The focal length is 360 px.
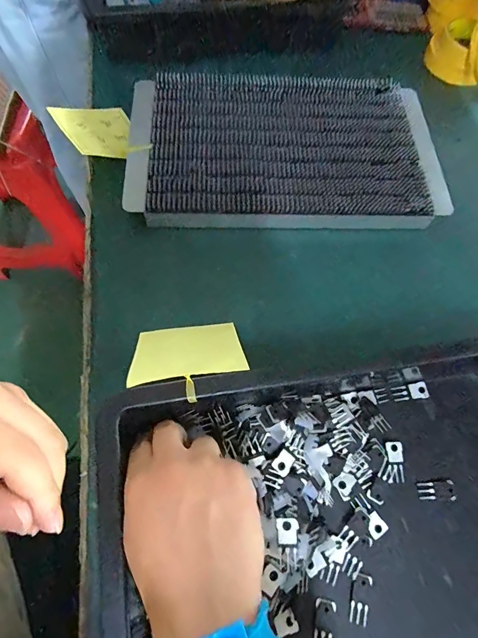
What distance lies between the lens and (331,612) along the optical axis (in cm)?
28.2

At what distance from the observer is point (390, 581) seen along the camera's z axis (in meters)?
0.293

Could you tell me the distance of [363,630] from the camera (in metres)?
0.279

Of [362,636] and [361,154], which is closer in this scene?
[362,636]

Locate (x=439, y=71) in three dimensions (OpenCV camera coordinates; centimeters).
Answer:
(31.4, -38.6, 56.2)

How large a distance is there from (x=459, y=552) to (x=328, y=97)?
521mm

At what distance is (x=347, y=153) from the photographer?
443 millimetres

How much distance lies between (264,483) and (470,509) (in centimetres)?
18.6

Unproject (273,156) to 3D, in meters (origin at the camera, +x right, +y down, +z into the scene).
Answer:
(0.041, -0.194, 0.431)

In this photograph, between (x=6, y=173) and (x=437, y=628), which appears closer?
(x=437, y=628)

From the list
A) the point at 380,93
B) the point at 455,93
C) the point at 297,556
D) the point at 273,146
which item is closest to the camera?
the point at 297,556

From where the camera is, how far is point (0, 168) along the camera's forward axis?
2.722 ft

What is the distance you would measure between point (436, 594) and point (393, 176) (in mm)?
419

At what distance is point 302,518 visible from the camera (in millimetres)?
288

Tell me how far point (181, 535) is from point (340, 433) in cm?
16.3

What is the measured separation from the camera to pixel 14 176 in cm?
86.7

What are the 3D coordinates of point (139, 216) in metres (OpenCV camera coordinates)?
(-0.110, -0.113, 0.399)

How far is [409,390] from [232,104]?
40.2 cm

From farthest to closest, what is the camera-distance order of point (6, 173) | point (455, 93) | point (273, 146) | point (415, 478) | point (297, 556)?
point (6, 173), point (455, 93), point (273, 146), point (415, 478), point (297, 556)

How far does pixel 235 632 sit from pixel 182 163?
0.407 m

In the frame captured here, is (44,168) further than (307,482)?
Yes

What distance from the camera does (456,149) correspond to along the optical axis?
513mm

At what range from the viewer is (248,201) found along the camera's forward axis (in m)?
0.406
